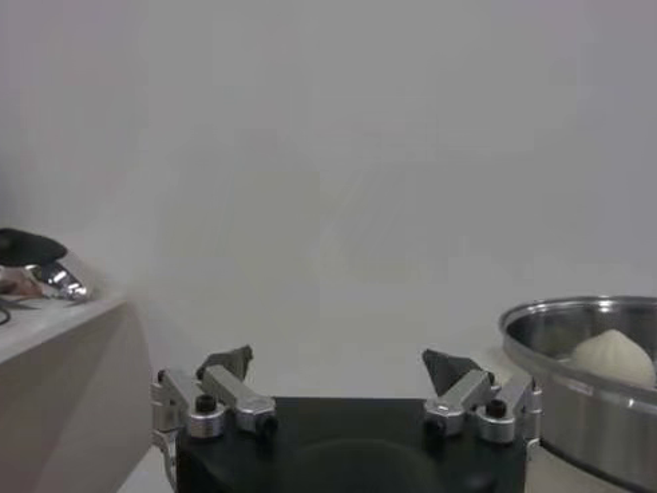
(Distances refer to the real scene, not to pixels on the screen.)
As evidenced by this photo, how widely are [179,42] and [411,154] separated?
1.255 feet

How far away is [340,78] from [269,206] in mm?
216

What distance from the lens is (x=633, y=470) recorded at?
28.8 centimetres

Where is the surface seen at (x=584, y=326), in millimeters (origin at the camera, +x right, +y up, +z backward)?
(286, -89, -493)

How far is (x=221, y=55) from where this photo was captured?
649 mm

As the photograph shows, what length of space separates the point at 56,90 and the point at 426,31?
566 mm

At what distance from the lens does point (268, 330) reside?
0.706 metres

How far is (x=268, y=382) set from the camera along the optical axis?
72.0 centimetres

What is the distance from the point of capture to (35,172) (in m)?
0.694

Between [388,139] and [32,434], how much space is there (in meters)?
0.789

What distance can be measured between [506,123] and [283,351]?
0.484 meters

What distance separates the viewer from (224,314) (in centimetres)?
70.8

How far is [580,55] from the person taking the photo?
61.9cm

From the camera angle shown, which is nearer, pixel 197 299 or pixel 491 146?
pixel 491 146

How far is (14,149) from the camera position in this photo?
69.0 cm

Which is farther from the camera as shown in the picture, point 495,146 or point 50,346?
point 50,346

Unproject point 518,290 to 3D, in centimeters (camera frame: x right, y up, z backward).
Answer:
(28.9, -6.6, -67.2)

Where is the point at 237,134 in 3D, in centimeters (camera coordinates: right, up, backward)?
(-13.8, 16.9, -66.5)

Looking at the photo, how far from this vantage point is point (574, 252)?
2.157 ft

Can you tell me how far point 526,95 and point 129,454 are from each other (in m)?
0.866
